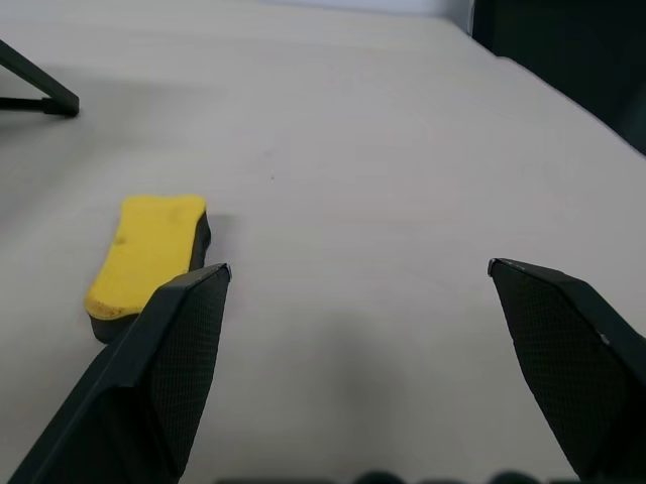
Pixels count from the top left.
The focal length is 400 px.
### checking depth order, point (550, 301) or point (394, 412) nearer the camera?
point (550, 301)

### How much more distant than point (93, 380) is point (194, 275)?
roughly 2.9 centimeters

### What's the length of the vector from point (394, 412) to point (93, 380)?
roughly 9.0 centimeters

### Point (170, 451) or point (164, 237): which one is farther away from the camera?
point (164, 237)

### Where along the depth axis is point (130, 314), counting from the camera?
roughly 12.8 centimeters

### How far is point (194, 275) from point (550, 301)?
roughly 7.4 centimeters

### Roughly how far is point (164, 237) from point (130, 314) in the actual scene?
roughly 3.5 centimeters

